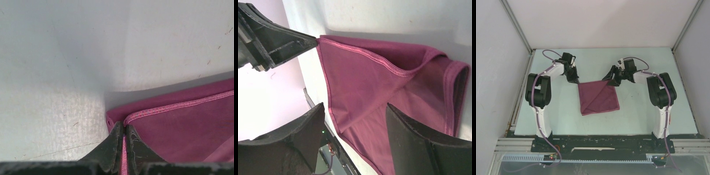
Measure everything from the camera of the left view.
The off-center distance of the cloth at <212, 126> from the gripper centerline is 10.4 cm right.
